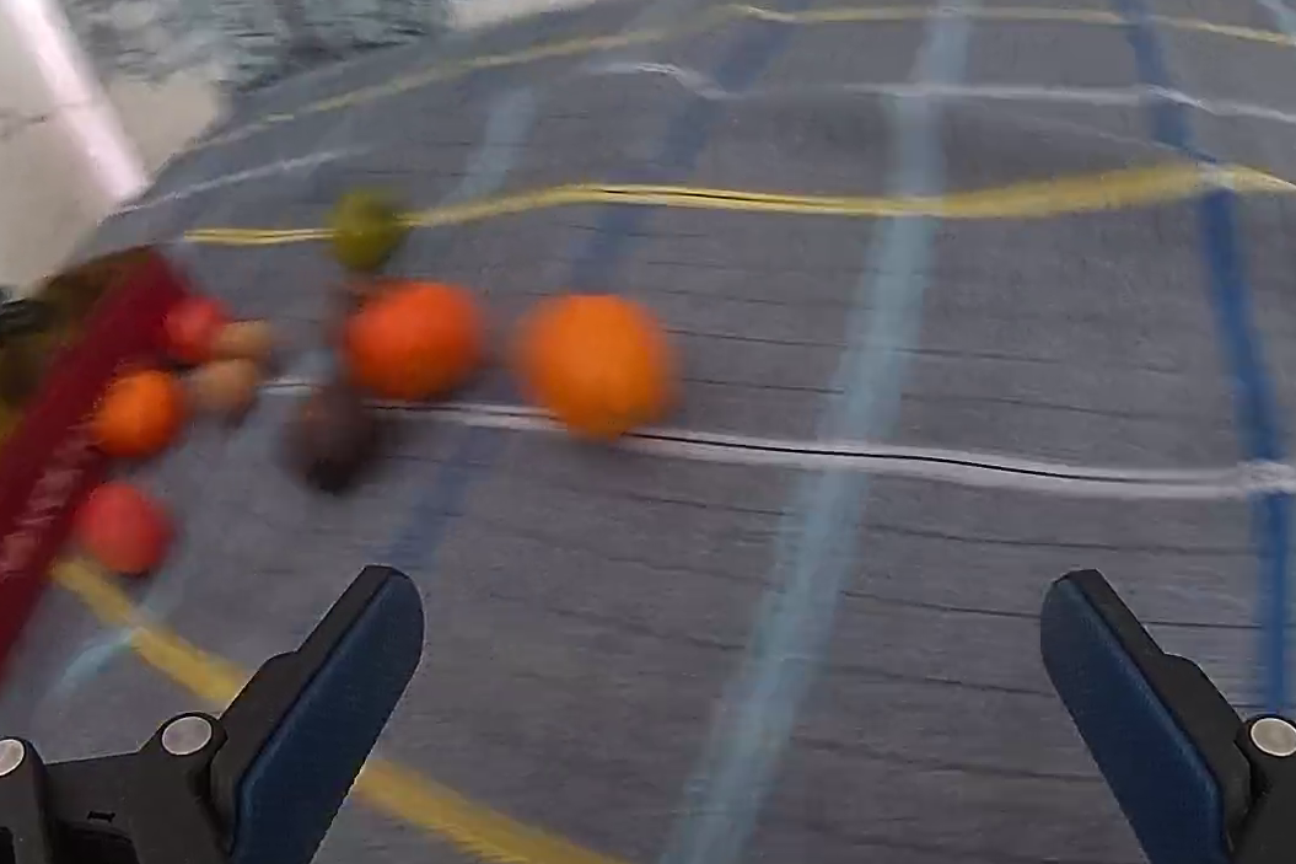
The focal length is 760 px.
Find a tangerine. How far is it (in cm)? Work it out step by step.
Location: (592, 360)
Opposite edges: (517, 370), (675, 363)
Apparent span = sqrt((675 - 517)^2 + (370 - 363)^2) = 158 px
Real span: about 4.2 cm
Depth = focal length * real span / apparent span = 760 * 4.2 / 158 = 20.2 cm
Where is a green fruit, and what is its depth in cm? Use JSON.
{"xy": [367, 227], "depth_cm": 29.0}
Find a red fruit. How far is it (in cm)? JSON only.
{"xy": [122, 527], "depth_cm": 18.9}
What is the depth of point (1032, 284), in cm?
21.3
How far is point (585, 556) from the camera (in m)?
0.176
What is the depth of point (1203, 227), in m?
0.198
